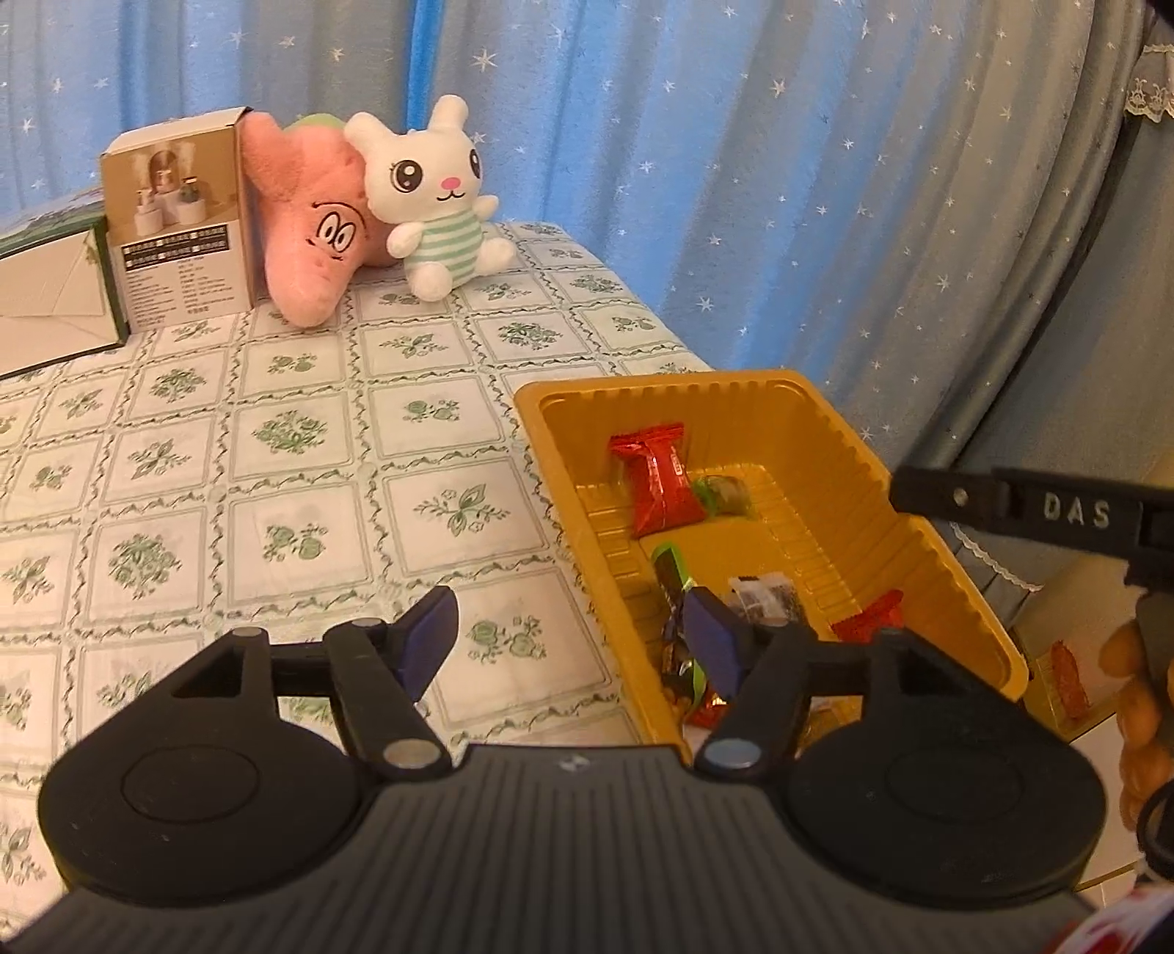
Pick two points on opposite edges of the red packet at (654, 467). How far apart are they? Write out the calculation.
True size ~ 6.4 cm
Edge pixels: (644, 429), (670, 529)
Size in pixels = sqrt((670 - 644)**2 + (529 - 429)**2) = 103 px
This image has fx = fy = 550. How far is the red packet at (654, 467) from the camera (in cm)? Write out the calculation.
Distance from the camera = focal length * true size / size in pixels = 550 * 6.4 / 103 = 34.2 cm
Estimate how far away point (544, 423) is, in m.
0.29
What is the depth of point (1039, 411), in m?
0.78
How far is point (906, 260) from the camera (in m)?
0.85
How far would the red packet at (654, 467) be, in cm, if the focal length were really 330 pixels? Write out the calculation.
Distance from the camera = focal length * true size / size in pixels = 330 * 6.4 / 103 = 20.5 cm
